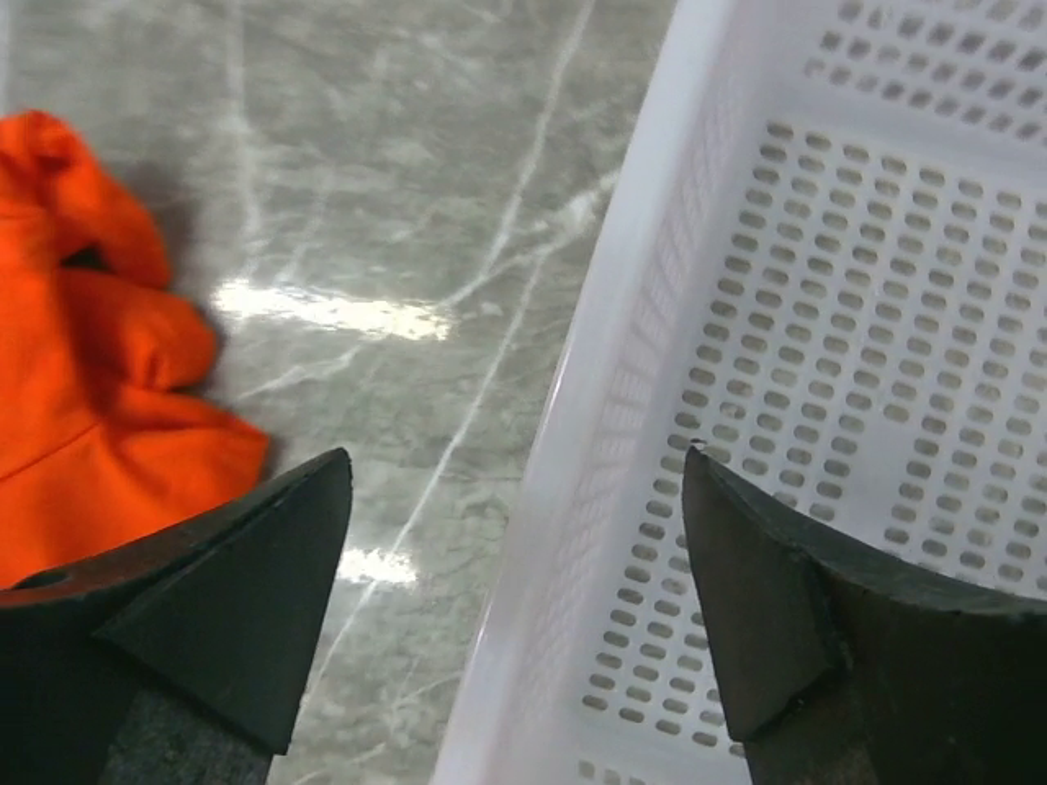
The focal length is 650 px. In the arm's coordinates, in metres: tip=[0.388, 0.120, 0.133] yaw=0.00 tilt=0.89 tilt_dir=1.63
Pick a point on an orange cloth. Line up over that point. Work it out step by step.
Orange cloth: at (110, 457)
Where the gripper would land: (520, 461)
Gap right in the picture ≈ -0.160 m
Gap up in the picture ≈ -0.007 m
Picture right, in the arm's axes = (cos(yaw), sin(yaw)) = (cos(0.00), sin(0.00)) = (1.000, 0.000)
Picture up, in the arm's axes = (-sin(yaw), cos(yaw)) = (0.000, 1.000)
Move = gap right × picture right + gap up × picture up = -0.160 × (1.000, 0.000) + (-0.007) × (0.000, 1.000) = (-0.160, -0.007) m
New position = tip + move = (0.388, 0.120) + (-0.160, -0.007) = (0.228, 0.113) m
Distance to move = √((-0.160)² + (-0.007)²) = 0.160 m
Lined up before the move (within 0.02 m)? 0.160 ≥ 0.02, so no
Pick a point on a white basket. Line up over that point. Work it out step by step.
White basket: at (812, 295)
Where the gripper would land: (520, 461)
Gap right in the picture ≈ 0.111 m
Gap up in the picture ≈ 0.059 m
Picture right, in the arm's axes = (cos(yaw), sin(yaw)) = (cos(0.00), sin(0.00)) = (1.000, 0.000)
Picture up, in the arm's axes = (-sin(yaw), cos(yaw)) = (0.000, 1.000)
Move = gap right × picture right + gap up × picture up = 0.111 × (1.000, 0.000) + 0.059 × (0.000, 1.000) = (0.111, 0.059) m
New position = tip + move = (0.388, 0.120) + (0.111, 0.059) = (0.499, 0.179) m
Distance to move = √(0.111² + 0.059²) = 0.126 m
Lined up before the move (within 0.02 m)? 0.126 ≥ 0.02, so no
